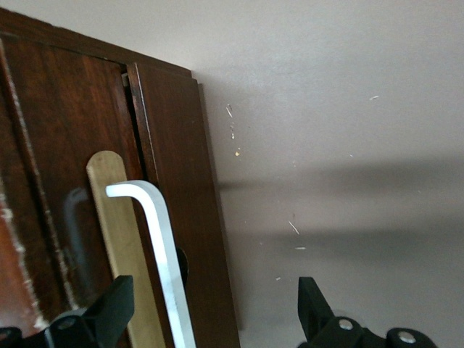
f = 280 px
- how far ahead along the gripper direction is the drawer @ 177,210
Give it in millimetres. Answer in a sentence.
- The fingertips would draw level with the drawer @ 177,210 after a forward move of 72 mm.
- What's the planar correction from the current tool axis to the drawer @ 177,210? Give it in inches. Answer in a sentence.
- In the gripper frame, pointing the fingers straight at the drawer @ 177,210 calls for a shift of 1.4 in to the left and 1.1 in up.
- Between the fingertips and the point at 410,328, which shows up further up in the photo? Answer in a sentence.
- In the photo, the fingertips appear further up.
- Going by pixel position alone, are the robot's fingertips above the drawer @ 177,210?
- No.
